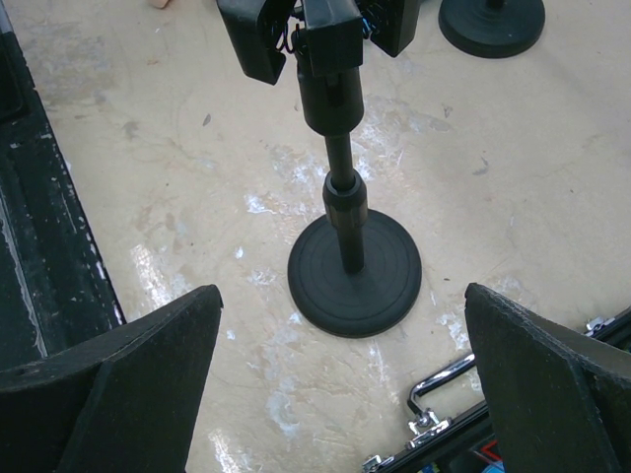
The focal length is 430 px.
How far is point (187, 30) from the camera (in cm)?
47.6
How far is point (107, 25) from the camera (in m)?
0.49
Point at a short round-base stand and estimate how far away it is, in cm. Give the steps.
Location: (492, 29)
Edges: (441, 29), (541, 29)
Apparent span = 541 − 441 = 100 px
Physical span ≈ 10.1 cm
Depth = focal length × physical span / apparent span = 430 × 10.1 / 100 = 43.4 cm
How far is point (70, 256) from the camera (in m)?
0.38
